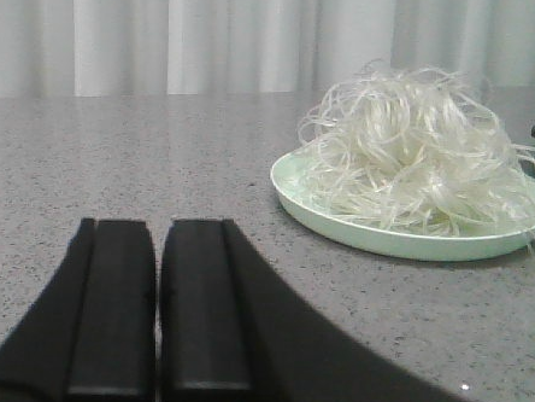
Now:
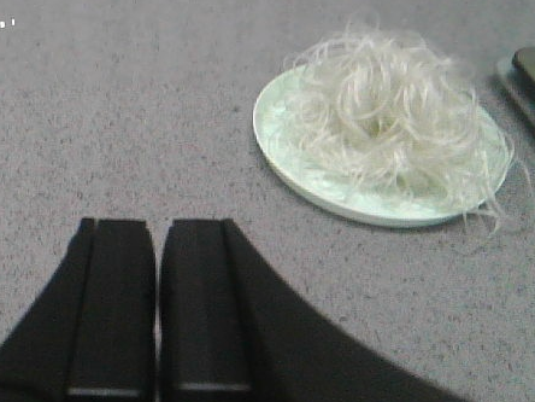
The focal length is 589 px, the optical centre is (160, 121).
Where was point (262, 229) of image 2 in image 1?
[291, 267]
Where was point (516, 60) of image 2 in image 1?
[534, 131]
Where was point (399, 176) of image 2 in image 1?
[437, 208]
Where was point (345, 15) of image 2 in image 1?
hidden
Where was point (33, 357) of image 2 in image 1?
on the gripper
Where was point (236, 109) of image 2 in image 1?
[253, 184]
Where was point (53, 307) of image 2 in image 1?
on the gripper
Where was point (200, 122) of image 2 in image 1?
[215, 192]
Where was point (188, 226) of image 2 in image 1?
on the gripper
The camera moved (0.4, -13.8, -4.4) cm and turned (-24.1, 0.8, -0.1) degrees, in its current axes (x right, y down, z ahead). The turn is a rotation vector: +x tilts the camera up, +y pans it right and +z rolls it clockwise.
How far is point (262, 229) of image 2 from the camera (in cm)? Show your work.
Match in image 1: (291, 267)
Lens distortion: small
Without the rotation = (291, 267) rotated by (24.1, -0.8, 0.1) degrees = (280, 15)
Parallax in y = 15 - 229 = -214 px
Pixels from centre = 15 - 121 = -106 px
Depth = (focal length · move down - pixels from centre · move ahead) / parallax = (589 · (-13.8) - (-106) · (-4.4)) / (-214) = (-8128.2 - 466.4) / (-214) = -8594.6 / (-214) = 40.2 cm
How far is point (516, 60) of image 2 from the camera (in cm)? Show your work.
Match in image 1: (534, 131)
Lens distortion: small
Without the rotation = (534, 131) rotated by (24.1, -0.8, 0.1) degrees = (554, -129)
Parallax in y = -129 - 60 = -189 px
Pixels from centre = -129 - 121 = -250 px
Depth = (focal length · move down - pixels from centre · move ahead) / parallax = (589 · (-13.8) - (-250) · (-4.4)) / (-189) = (-8128.2 - 1100) / (-189) = -9228.2 / (-189) = 48.8 cm
